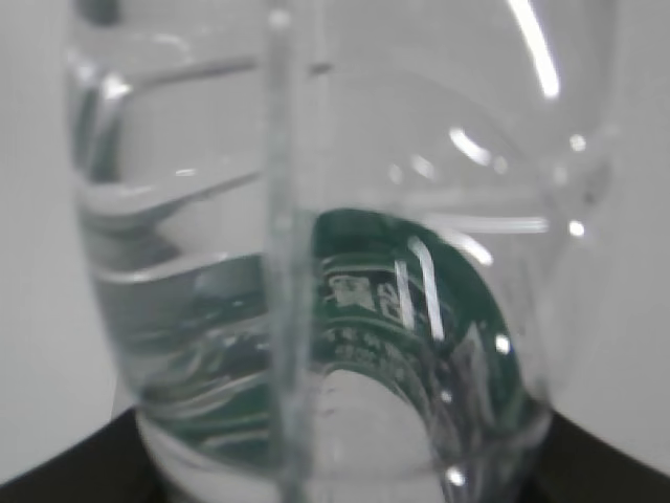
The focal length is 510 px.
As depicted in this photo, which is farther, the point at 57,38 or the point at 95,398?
the point at 95,398

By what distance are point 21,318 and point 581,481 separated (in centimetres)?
29.4

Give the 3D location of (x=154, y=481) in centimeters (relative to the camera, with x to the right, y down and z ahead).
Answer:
(-2.2, 3.0, 6.2)

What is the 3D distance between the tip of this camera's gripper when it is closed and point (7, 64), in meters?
0.247

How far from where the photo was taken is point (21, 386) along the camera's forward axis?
27.8cm

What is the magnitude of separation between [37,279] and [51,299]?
20 mm

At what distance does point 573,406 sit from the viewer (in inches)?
12.82

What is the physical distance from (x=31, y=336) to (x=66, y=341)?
0.121 ft

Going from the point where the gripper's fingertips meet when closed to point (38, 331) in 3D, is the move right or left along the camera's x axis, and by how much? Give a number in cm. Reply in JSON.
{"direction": "left", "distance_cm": 16.9}

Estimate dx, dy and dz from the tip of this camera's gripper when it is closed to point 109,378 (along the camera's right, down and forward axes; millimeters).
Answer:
(-168, 83, 263)

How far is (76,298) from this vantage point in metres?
0.337

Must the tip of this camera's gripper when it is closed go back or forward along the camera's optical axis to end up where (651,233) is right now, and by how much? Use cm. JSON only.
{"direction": "forward", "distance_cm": 20.2}

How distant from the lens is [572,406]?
326 mm

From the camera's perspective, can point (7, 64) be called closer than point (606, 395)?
Yes

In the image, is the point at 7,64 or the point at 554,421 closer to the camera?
the point at 554,421

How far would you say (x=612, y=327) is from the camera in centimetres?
32.3

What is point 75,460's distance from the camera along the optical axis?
6.7cm

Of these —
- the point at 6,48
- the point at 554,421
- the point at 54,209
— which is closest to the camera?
the point at 554,421

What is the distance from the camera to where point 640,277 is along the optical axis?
1.057 ft

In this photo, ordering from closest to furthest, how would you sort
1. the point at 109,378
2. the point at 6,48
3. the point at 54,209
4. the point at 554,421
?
the point at 554,421
the point at 6,48
the point at 54,209
the point at 109,378

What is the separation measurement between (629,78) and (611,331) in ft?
0.535

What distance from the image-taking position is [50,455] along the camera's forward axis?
0.305 meters

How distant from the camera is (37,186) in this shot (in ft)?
0.956

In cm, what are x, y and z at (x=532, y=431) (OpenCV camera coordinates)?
(2.9, 2.9, 7.7)

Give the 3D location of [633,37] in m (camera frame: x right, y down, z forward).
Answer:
(0.192, -0.126, 0.335)

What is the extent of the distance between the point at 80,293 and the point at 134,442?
30.3cm
